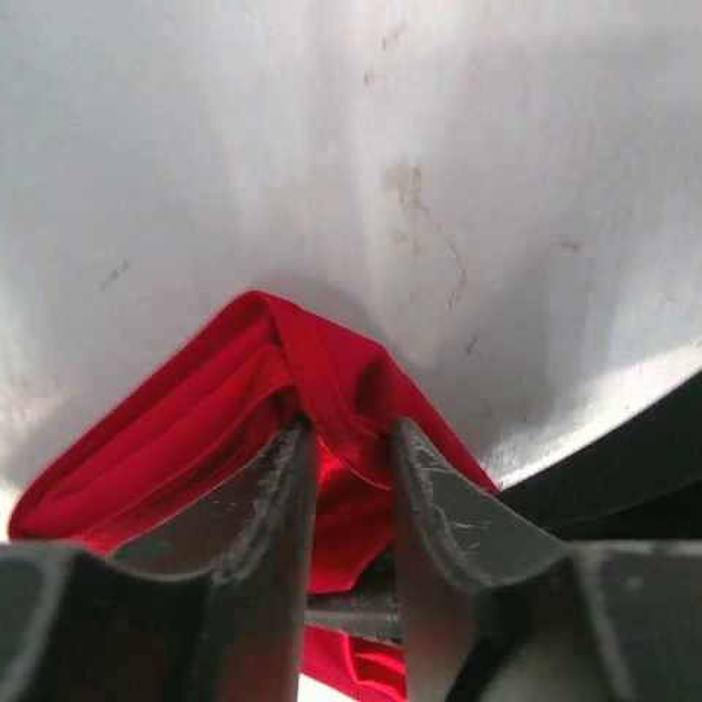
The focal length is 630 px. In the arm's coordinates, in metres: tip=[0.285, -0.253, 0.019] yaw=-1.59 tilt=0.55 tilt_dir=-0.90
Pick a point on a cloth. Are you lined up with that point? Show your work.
Cloth: pixel (275, 364)
Going straight down, the gripper lands at: (347, 428)
Error right in the image ~ -0.016 m
Error up in the image ~ 0.023 m
Image right, in the arm's axes = (cos(yaw), sin(yaw)) = (cos(-1.59), sin(-1.59)) = (-0.019, -1.000)
Image up, in the arm's axes = (-sin(yaw), cos(yaw)) = (1.000, -0.019)
Move = error right * image right + error up * image up = -0.016 * (-0.019, -1.000) + 0.023 * (1.000, -0.019) = (0.023, 0.016) m
Target = tip + move = (0.285, -0.253) + (0.023, 0.016) = (0.308, -0.237) m
Distance to move = sqrt(0.023**2 + 0.016**2) = 0.028 m
Lined up (within 0.02 m)? 0.028 >= 0.02, so no
